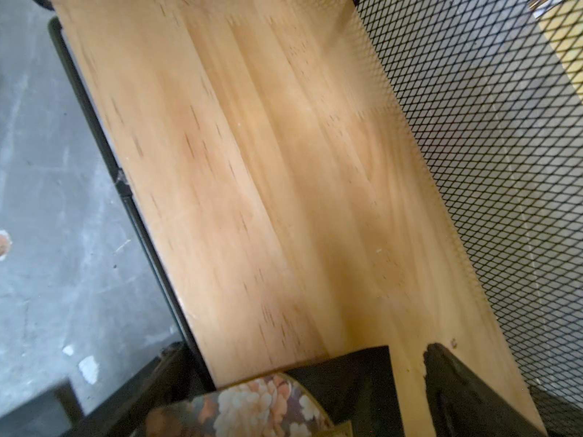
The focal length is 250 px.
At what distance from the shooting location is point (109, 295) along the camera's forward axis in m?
0.10

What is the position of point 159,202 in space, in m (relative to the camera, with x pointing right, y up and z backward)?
(-0.051, 0.006, -0.098)

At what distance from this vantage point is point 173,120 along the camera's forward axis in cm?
10.9

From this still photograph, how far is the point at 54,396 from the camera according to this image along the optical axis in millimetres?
85

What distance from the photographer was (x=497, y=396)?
66 millimetres

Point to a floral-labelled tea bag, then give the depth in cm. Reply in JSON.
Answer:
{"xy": [247, 408], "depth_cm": 7.7}

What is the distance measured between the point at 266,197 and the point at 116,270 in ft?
0.22

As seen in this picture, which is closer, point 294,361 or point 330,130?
point 294,361

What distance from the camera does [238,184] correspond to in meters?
0.12

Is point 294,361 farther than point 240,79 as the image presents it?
No

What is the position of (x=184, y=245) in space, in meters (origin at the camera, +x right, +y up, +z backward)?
(-0.041, -0.010, -0.098)

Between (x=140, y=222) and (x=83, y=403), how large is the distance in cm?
6.0

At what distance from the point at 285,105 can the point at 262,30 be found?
0.05 m

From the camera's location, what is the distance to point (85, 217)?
0.10 meters

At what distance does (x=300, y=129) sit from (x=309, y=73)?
0.04 m

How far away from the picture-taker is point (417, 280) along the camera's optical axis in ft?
0.50

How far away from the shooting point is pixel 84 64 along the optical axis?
0.319 feet
